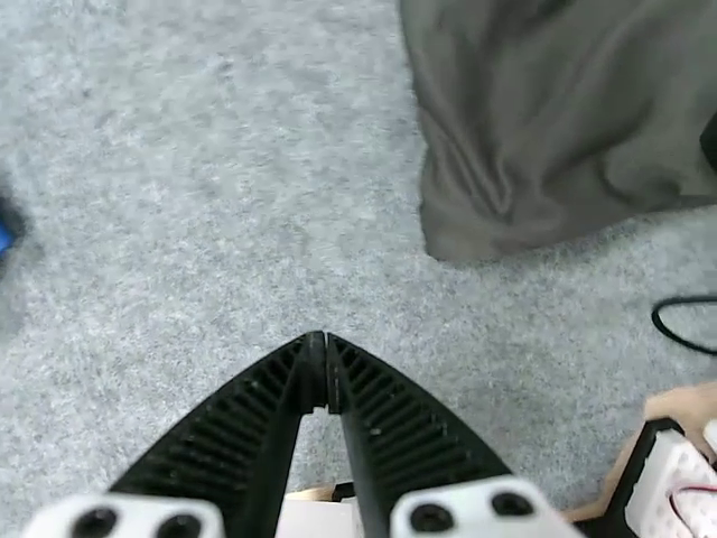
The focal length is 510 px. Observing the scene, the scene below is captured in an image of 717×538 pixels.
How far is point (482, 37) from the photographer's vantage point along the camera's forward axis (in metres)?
0.249

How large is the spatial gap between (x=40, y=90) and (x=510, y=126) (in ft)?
0.779

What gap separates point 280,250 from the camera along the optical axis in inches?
10.45

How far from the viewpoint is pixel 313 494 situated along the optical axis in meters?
0.285

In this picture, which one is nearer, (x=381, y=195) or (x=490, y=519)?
(x=490, y=519)

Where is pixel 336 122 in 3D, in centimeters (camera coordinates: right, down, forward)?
(-0.4, -7.1, 25.6)

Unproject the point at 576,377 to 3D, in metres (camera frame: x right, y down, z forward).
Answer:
(0.123, 0.060, 0.270)

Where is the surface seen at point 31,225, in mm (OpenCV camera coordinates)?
(-163, -20, 268)

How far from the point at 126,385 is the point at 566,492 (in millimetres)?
248

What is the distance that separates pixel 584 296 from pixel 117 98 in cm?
26.0

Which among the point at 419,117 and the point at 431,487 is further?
the point at 419,117

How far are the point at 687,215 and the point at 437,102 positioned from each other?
141 mm

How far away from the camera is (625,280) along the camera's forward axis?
0.266 m

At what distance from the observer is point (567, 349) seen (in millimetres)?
268

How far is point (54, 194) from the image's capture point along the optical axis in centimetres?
26.9

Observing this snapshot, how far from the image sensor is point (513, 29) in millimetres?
249

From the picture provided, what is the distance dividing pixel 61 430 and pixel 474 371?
0.233 meters

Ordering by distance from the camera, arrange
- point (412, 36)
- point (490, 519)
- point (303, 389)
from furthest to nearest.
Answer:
point (412, 36) → point (303, 389) → point (490, 519)

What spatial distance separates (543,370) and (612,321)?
1.73 inches

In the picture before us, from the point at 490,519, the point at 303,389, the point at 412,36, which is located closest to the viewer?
the point at 490,519

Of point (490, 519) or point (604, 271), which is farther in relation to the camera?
point (604, 271)

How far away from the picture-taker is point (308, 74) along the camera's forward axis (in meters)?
0.254

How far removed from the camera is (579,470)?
276 mm
